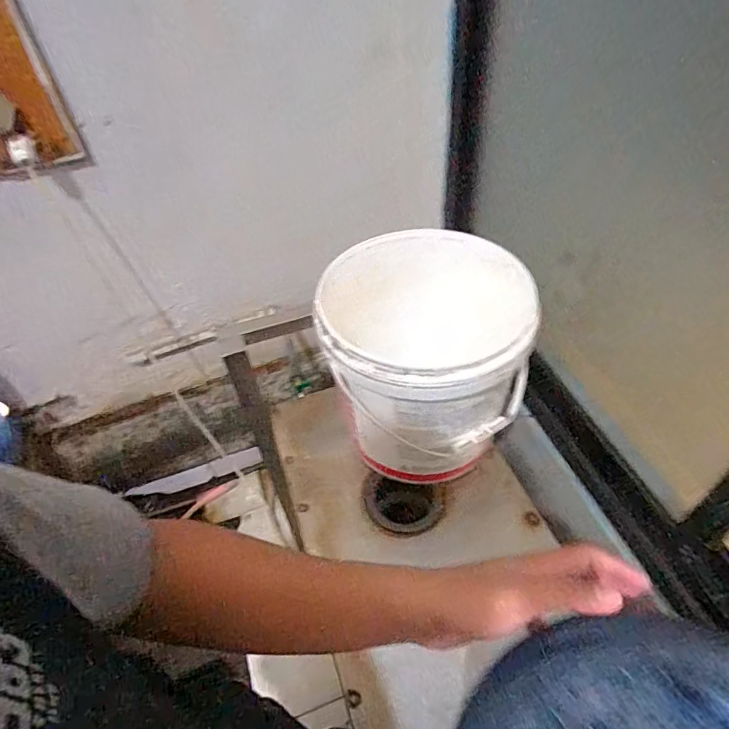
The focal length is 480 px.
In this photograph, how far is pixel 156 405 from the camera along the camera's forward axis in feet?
4.287

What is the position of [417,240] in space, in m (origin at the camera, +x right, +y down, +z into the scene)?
(0.084, -0.197, 0.769)

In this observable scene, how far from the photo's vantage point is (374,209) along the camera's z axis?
3.770 ft

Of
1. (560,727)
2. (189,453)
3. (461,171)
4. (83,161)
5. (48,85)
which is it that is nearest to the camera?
(560,727)

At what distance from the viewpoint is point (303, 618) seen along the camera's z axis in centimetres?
34.4

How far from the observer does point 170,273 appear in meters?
1.128

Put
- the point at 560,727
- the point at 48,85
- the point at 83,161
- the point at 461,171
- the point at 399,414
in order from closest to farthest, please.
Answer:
the point at 560,727 → the point at 399,414 → the point at 48,85 → the point at 83,161 → the point at 461,171

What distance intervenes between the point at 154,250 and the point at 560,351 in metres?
0.869

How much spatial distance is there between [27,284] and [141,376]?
335mm

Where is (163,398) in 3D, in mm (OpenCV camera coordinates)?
(-544, 91, 1304)

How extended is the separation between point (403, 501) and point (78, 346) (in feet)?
2.817

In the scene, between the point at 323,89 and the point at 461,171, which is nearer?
the point at 323,89

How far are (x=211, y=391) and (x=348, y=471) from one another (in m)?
0.653

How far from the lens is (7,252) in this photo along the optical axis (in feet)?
3.092

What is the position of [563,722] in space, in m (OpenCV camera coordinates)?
(0.117, 0.212, 0.284)

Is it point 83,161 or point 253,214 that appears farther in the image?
point 253,214

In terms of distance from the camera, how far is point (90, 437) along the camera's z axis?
1295mm

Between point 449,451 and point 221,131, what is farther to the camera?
point 221,131

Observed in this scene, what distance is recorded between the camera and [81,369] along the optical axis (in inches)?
46.25

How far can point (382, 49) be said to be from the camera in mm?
750

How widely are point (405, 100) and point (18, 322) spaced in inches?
36.85

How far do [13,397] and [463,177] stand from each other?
1.153m

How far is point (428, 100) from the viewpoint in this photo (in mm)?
893
